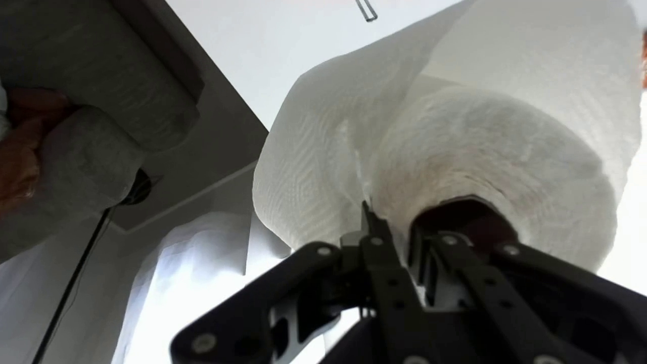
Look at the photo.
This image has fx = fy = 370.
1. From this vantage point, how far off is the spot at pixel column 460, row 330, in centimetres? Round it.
9 centimetres
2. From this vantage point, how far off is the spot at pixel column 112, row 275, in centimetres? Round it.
192 centimetres
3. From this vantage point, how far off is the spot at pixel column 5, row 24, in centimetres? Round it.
93 centimetres
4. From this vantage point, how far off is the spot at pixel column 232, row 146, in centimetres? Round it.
178 centimetres
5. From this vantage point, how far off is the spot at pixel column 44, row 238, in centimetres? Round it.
116 centimetres
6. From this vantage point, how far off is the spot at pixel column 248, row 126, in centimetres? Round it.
171 centimetres
